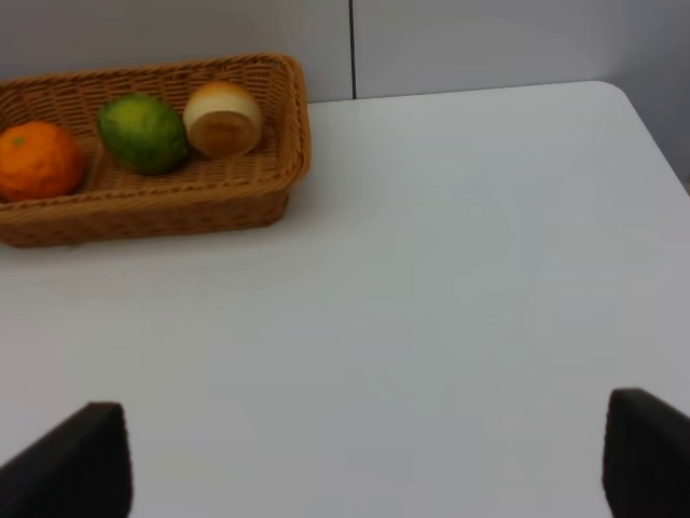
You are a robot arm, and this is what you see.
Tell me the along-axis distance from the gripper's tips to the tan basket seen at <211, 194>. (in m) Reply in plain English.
In the pointing direction, the distance still to close between the jaws and the tan basket seen at <211, 194> is 0.376 meters.
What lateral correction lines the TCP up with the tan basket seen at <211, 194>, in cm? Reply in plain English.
Taken left-right from the claw, the tan basket seen at <211, 194> is located 10.3 centimeters left.
